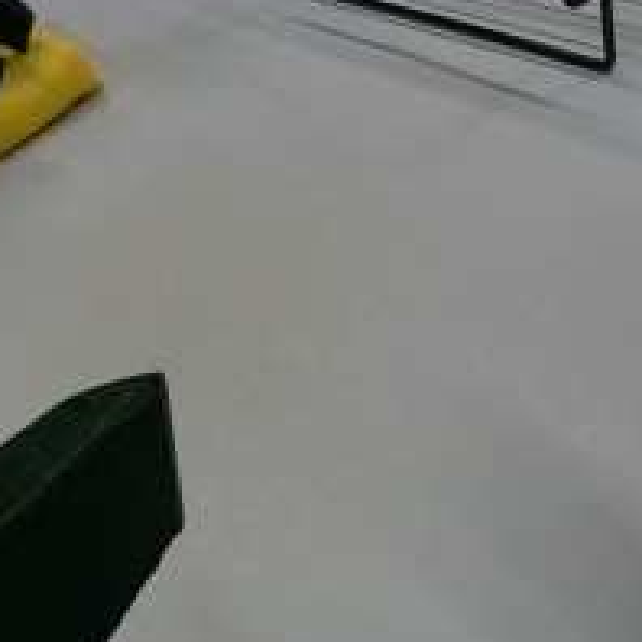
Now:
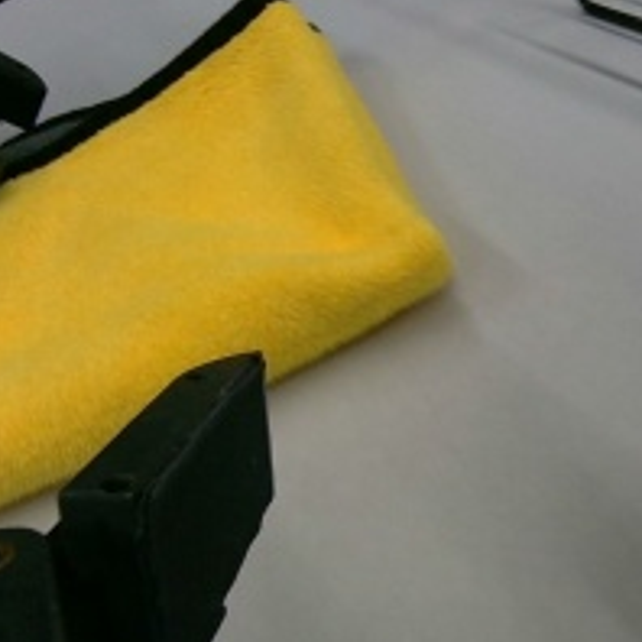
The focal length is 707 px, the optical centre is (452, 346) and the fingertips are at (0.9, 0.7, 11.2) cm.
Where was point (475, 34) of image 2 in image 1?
[247, 14]
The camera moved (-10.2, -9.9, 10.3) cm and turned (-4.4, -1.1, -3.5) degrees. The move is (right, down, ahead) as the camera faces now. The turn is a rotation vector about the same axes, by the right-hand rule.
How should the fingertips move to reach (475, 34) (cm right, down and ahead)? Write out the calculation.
Match in image 1: (247, 14)
Lens distortion: small
With the camera's turn undone = (247, 14) rotated by (4.4, 1.1, 3.5) degrees = (277, -65)
Shift in x = 277 - 475 = -198 px
Pixels from centre = 277 - 452 = -175 px
Depth = (focal length * move right - pixels from centre * move ahead) / shift = (707 * (-10.2) - (-175) * 10.3) / (-198) = (-7211.4 - (-1802.5)) / (-198) = -5408.9 / (-198) = 27.3 cm
Right of the camera = (x - centre x) * depth / focal length = (475 - 452) * 27.3 / 707 = 0.9 cm
Down from the camera = (y - centre y) * depth / focal length = (34 - 346) * 27.3 / 707 = -12.0 cm
Offset = (right, down, depth) - fingertips = (0.9, -12.0, 27.3) - (0.9, 0.7, 11.2) = (0.0, -12.7, 16.1) cm
Between the fingers? no
